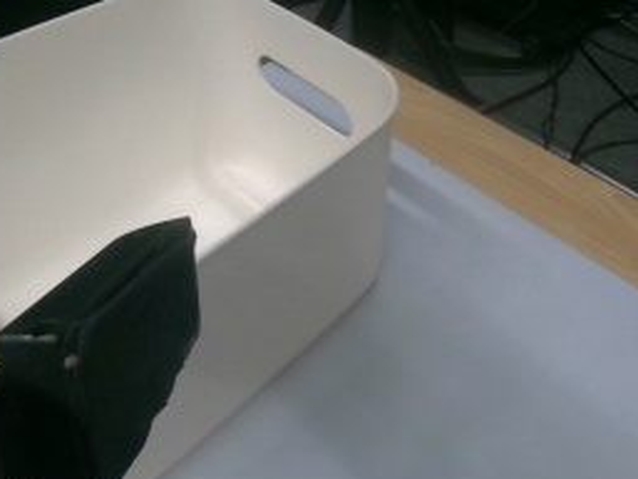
What distance is there between the spot at pixel (343, 308) and the spot at pixel (634, 380), in centimetres? Write numbers in words.
=> Seventeen centimetres
Judging from the image, how far is the spot at pixel (50, 241) from the spot at pixel (304, 65), in centimetres? Write numbers in words.
=> Twenty centimetres
i need the depth for the spot at pixel (363, 16)
Give it in centimetres. Write numbers in words.
=> One hundred forty-seven centimetres
Compare the spot at pixel (634, 380) with the spot at pixel (497, 21): which one is closer to the camera?
=> The spot at pixel (634, 380)
Distance from the spot at pixel (497, 21) to the spot at pixel (363, 16), in centimetres? Write numbers in words.
=> Thirty-eight centimetres
The spot at pixel (50, 241) — depth, in centimetres? Write numbers in words.
=> Thirty-six centimetres
Depth of the spot at pixel (343, 308) from the viewer, in centimetres? Write numbers in words.
=> Thirty-three centimetres
